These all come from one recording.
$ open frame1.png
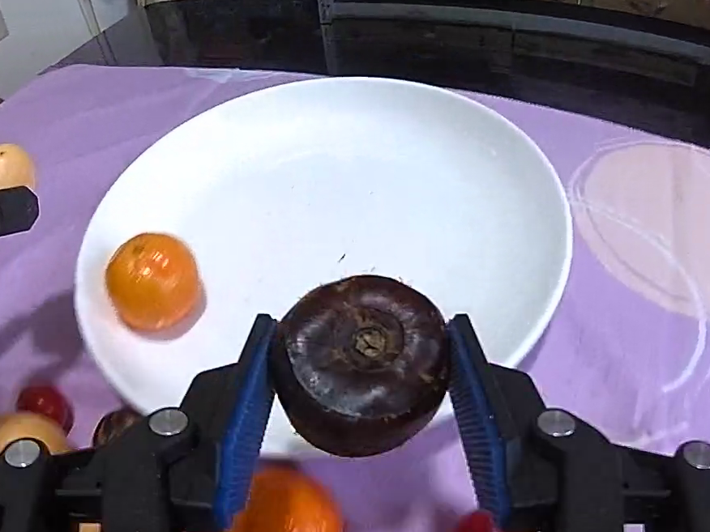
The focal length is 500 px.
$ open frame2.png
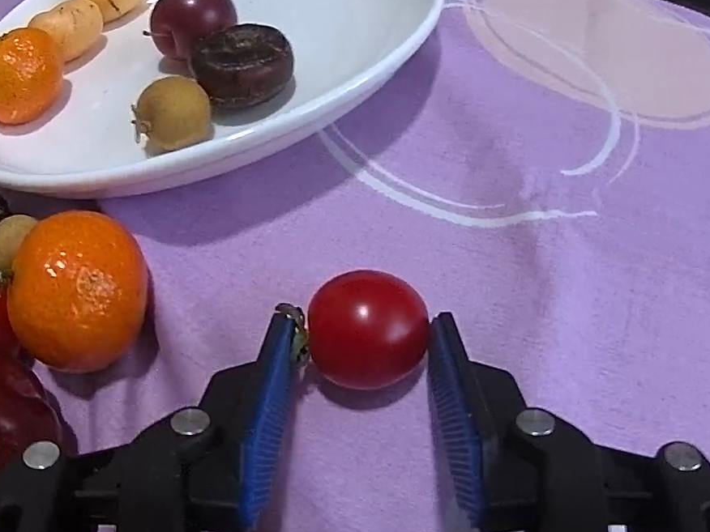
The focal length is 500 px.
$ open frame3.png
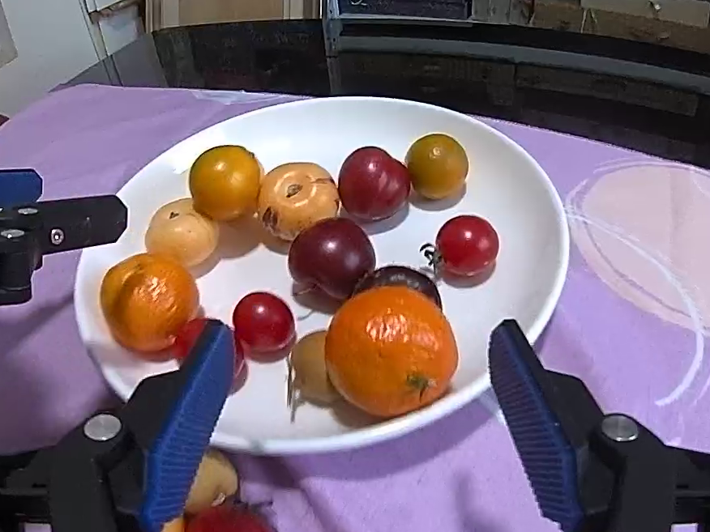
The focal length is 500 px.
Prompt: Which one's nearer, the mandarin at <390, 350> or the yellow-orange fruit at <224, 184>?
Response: mandarin

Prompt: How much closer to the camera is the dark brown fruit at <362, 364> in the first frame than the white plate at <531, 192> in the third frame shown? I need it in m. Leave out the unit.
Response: 0.151

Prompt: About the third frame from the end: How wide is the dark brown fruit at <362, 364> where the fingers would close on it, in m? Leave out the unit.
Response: 0.041

